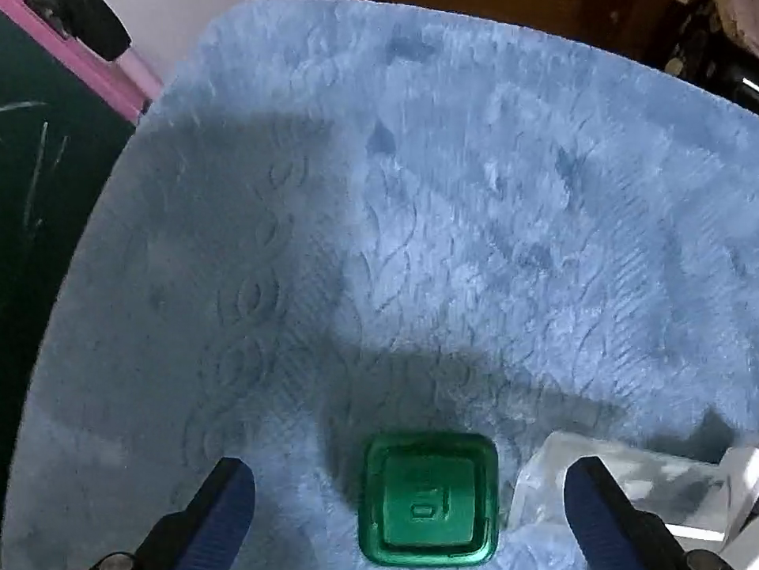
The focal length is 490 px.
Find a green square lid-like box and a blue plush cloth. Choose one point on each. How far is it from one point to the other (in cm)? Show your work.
Green square lid-like box: pixel (432, 488), depth ≈ 12.2 cm
Blue plush cloth: pixel (365, 220), depth ≈ 18.2 cm
Offset in the image plane ≈ 8.7 cm
Depth offset = 18.2 − 12.2 = 6.0 cm
Distance = √(offset in the image plane² + depth offset²) = √(8.7² + 6.0²) = 10.6 cm
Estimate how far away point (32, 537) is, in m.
0.147
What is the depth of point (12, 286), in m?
0.256
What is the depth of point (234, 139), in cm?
19.3
